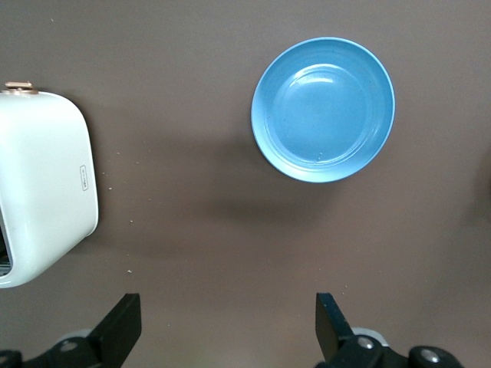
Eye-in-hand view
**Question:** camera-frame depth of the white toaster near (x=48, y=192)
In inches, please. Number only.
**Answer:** 14.2

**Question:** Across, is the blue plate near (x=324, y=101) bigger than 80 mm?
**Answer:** Yes.

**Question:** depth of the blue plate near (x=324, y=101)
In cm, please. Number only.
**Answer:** 42.8

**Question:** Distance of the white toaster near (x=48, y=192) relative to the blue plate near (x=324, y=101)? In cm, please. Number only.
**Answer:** 38.4

